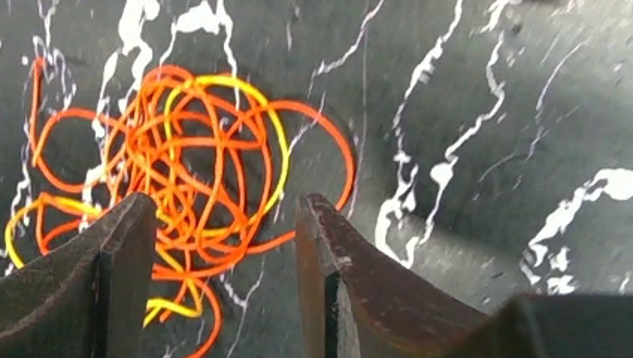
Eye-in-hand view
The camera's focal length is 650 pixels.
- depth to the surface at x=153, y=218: 5.8 in.
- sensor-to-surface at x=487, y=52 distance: 8.8 in.
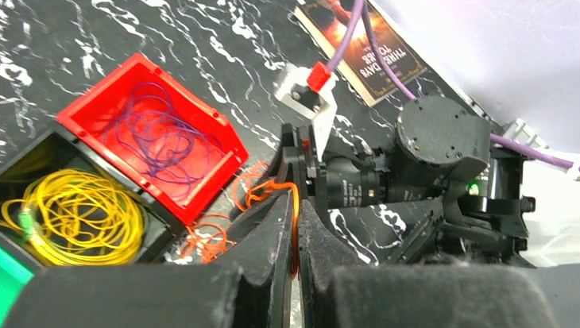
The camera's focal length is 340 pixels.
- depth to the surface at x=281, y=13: 22.9 in.
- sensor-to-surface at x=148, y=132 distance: 18.2 in.
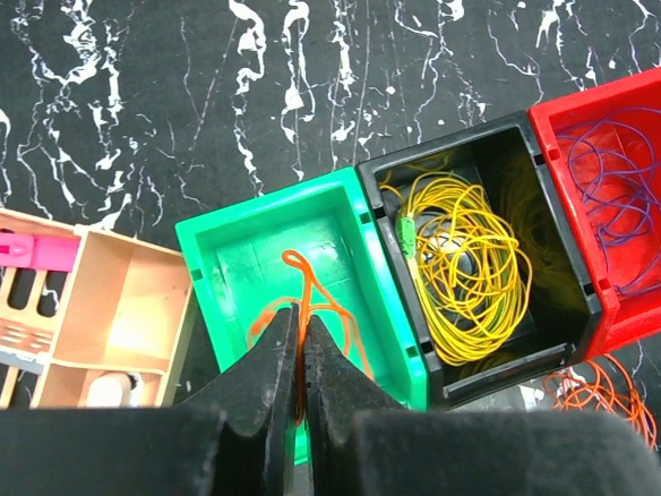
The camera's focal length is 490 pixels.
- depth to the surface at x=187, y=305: 13.3 in.
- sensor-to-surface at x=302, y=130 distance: 15.6 in.
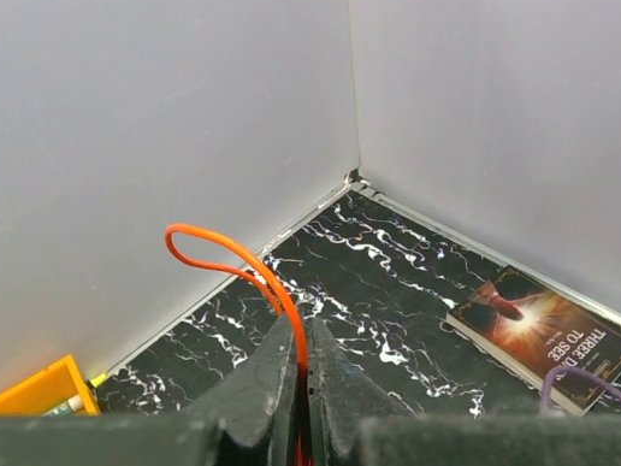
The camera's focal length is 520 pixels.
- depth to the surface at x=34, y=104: 22.5 in.
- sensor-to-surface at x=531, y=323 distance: 27.9 in.
